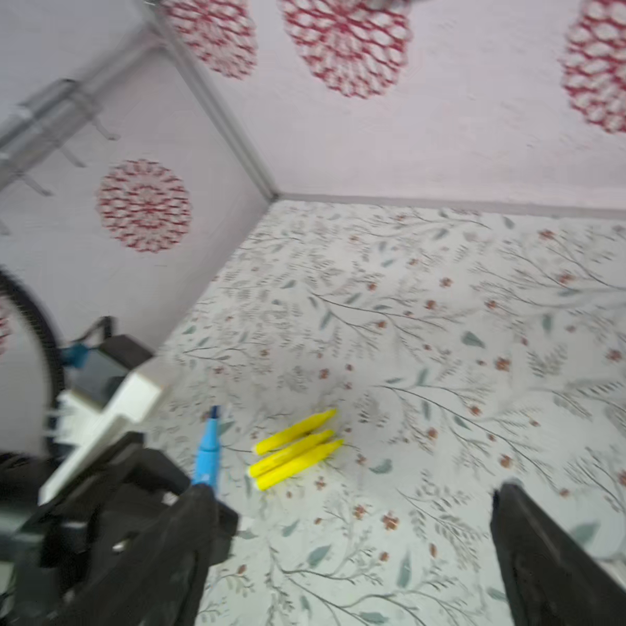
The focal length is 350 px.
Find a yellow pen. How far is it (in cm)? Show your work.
Position in the image: (312, 457)
Opposite edges: (256, 486), (343, 441)
Size in the image = sqrt((343 - 256)**2 + (486 - 441)**2) = 98 px
Real size ~ 11.8 cm
Depth = focal length * real size / size in the image = 350 * 11.8 / 98 = 42.1 cm
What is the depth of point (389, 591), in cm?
33.0
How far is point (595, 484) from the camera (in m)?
0.313
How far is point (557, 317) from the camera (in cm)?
41.2
